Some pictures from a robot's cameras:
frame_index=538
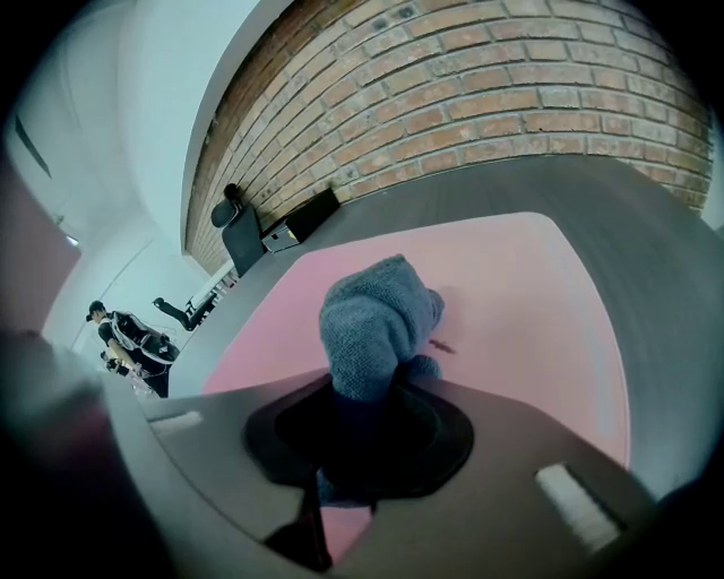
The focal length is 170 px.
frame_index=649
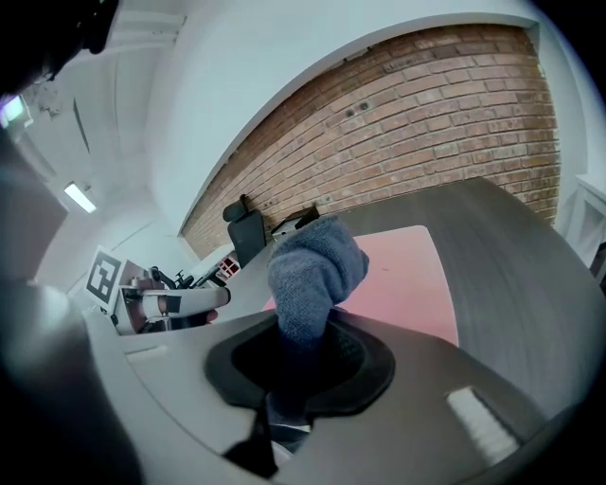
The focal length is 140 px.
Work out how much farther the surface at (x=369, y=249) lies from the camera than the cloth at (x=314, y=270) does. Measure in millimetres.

about 314 mm

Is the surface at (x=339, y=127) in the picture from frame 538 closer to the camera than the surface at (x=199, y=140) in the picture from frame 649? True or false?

true

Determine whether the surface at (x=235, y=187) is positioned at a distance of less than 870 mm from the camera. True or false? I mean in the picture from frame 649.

false

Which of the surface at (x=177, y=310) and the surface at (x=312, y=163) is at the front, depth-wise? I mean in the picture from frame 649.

the surface at (x=177, y=310)

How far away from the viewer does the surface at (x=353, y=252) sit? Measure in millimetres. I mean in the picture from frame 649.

about 99 mm

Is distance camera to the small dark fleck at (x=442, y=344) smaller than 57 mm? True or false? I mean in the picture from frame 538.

false

